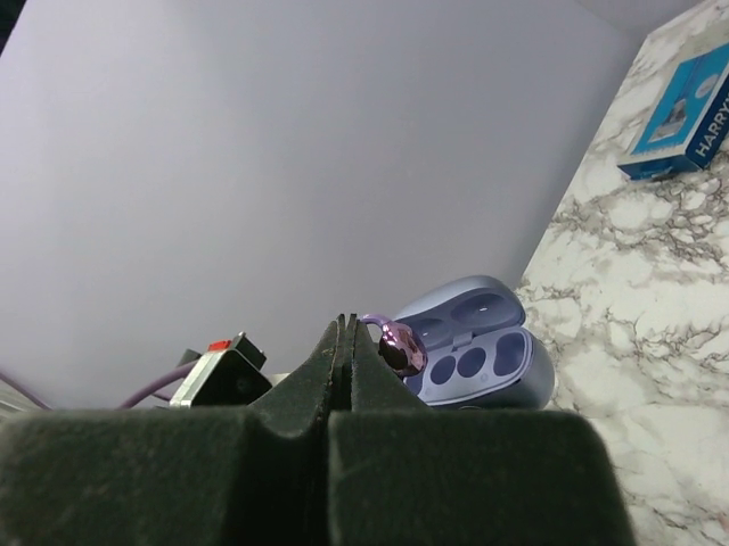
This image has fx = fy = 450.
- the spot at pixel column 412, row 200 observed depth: 30.2 inches
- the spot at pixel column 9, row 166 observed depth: 26.8 inches
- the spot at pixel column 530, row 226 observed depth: 31.2 inches
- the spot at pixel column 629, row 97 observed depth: 28.1 inches
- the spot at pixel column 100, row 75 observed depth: 26.9 inches
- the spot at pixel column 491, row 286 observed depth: 6.6 inches
